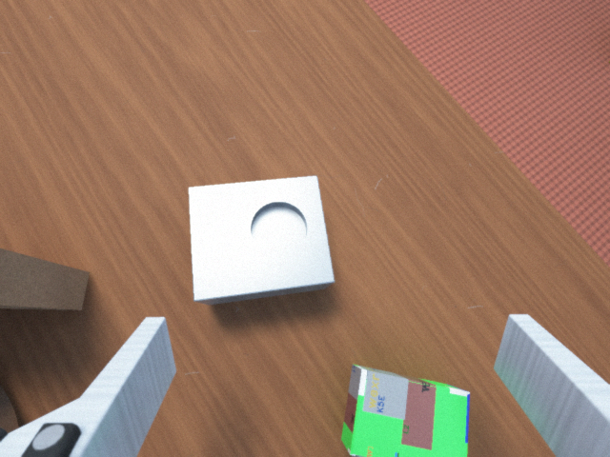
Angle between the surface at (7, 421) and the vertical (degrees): 0°
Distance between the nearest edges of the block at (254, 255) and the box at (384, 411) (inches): 1.6 inches
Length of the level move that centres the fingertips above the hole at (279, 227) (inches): 2.0 inches
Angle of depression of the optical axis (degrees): 73°
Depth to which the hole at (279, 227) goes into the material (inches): 0.3 inches
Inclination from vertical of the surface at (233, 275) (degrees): 90°
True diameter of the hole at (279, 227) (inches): 1.0 inches
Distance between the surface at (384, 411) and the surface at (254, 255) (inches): 3.5 inches
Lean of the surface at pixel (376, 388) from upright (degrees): 90°
